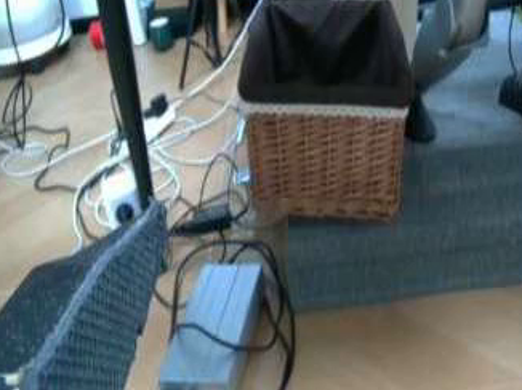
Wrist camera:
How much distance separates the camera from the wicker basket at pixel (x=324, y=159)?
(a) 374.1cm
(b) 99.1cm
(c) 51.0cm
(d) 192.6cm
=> (b)
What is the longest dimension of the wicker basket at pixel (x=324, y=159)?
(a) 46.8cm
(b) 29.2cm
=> (b)
